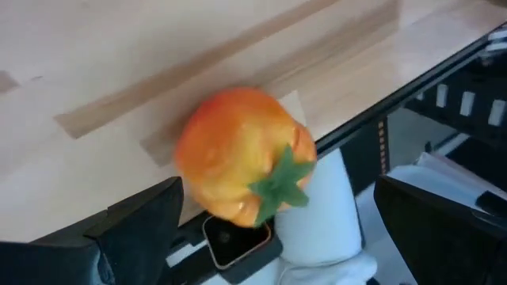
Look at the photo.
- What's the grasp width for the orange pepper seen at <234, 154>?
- 3 in
